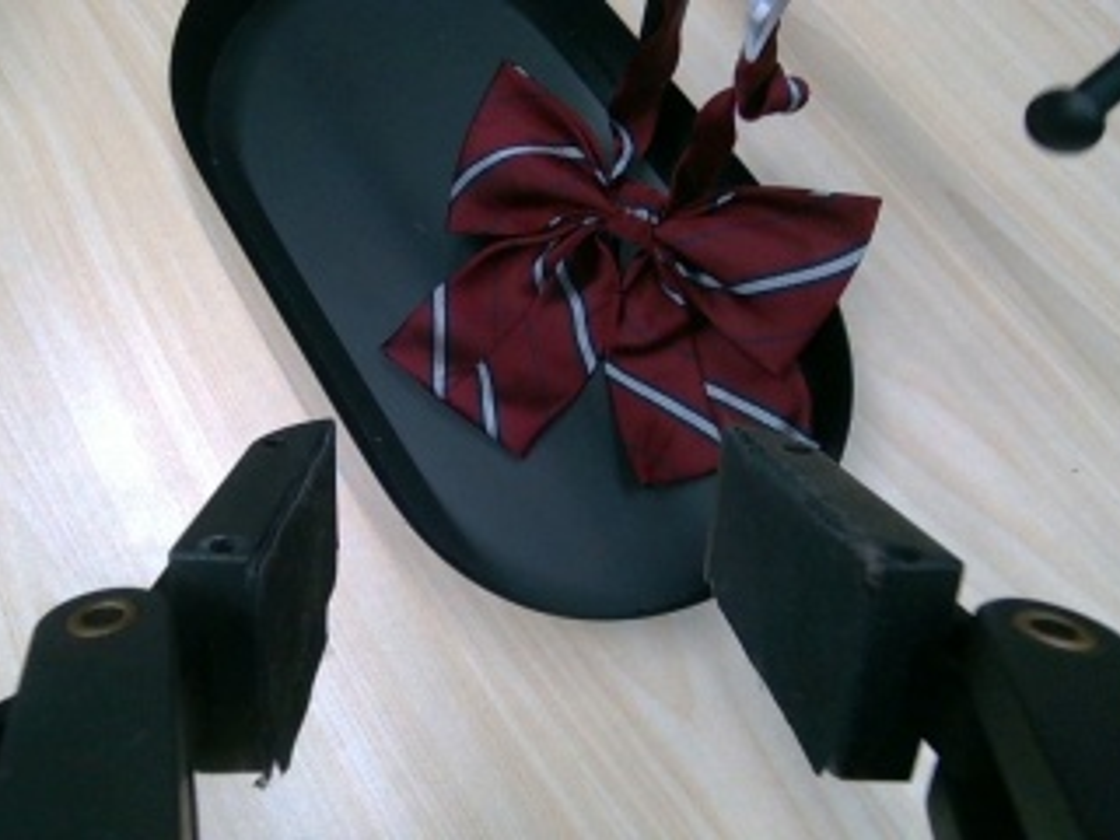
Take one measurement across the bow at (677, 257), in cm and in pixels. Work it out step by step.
Physical size ≈ 12.8 cm
Edges: (455, 173), (828, 314)
Size in pixels = sqrt((828 - 455)^2 + (314 - 173)^2) = 399 px
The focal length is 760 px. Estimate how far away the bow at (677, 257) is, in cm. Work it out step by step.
Distance = focal length * physical size / size in pixels = 760 * 12.8 / 399 = 24.4 cm
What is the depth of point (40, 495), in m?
0.275
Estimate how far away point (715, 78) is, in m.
0.292
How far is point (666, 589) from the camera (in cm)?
24.6
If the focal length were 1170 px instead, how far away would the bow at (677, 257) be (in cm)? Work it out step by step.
Distance = focal length * physical size / size in pixels = 1170 * 12.8 / 399 = 37.5 cm
